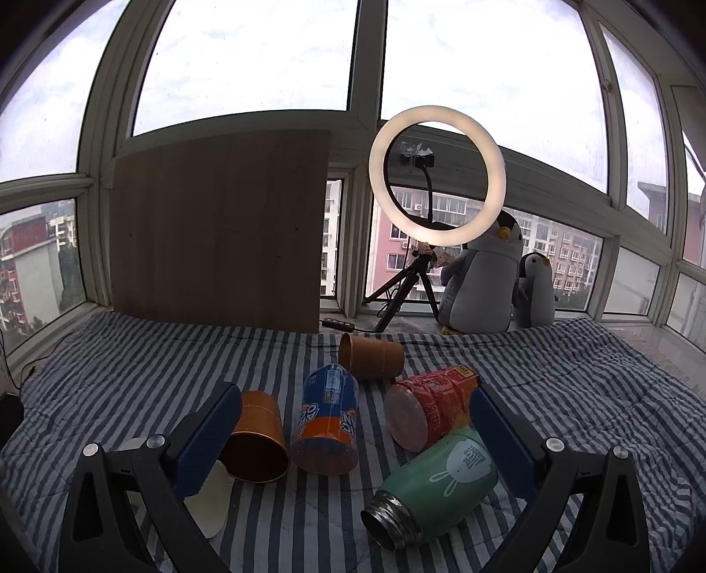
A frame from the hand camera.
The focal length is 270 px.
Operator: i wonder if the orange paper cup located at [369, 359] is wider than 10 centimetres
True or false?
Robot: False.
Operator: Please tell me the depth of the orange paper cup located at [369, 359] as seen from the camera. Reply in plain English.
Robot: It's roughly 36.8 centimetres from the lens.
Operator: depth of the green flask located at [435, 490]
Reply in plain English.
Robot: I'd say 16.3 centimetres.
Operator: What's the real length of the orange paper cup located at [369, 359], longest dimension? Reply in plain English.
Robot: I'd say 10.0 centimetres.
